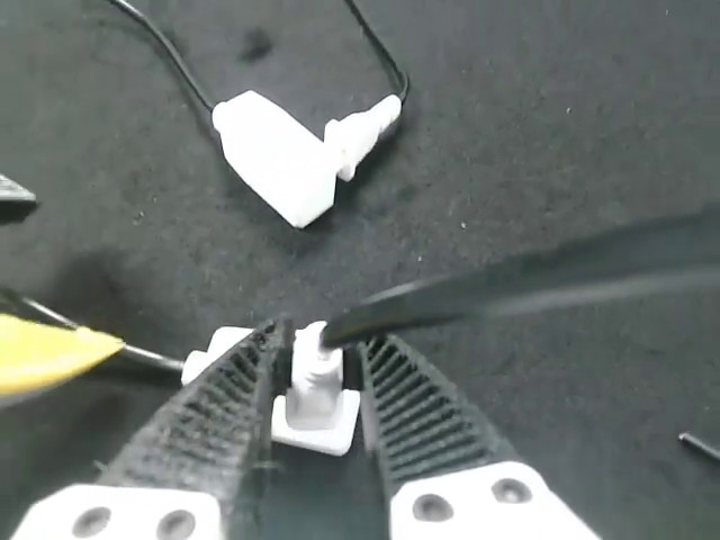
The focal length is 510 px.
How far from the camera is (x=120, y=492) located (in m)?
0.07

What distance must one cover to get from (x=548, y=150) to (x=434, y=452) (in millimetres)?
183

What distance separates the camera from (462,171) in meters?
0.22

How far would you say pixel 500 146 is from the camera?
9.08 inches

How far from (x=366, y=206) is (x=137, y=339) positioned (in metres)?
0.10

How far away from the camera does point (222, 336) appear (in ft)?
0.55

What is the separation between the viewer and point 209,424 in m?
0.09

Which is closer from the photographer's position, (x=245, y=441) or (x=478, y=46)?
(x=245, y=441)

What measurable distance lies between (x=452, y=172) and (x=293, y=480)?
0.14 m

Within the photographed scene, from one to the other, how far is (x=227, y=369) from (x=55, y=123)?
174 mm

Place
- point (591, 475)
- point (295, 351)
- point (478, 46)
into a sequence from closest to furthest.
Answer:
point (295, 351) → point (591, 475) → point (478, 46)

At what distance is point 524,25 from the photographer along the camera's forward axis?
0.889 ft

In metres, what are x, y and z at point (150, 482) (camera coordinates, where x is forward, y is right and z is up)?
(0.079, -0.031, -0.034)

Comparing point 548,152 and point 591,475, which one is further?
point 548,152

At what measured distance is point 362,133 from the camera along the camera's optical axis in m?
0.21

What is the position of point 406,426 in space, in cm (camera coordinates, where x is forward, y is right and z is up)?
(9.3, 1.0, -3.0)

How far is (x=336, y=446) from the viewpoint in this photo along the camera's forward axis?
0.16 m

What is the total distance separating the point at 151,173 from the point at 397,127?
10.8cm

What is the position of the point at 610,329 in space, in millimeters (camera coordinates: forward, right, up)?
(192, 96, -25)

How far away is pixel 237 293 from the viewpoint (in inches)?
7.40

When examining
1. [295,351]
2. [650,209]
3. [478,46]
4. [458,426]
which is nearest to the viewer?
[458,426]

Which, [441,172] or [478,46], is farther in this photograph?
[478,46]

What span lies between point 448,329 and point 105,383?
119 millimetres
